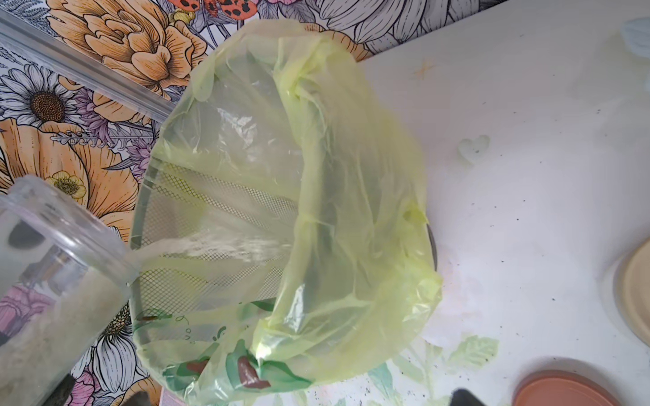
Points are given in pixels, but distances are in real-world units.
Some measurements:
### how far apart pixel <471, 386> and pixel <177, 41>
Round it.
Roughly 25in

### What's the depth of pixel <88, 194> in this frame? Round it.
Roughly 22in

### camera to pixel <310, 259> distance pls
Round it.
Roughly 5in

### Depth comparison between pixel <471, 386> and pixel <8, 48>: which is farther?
Pixel <8, 48>

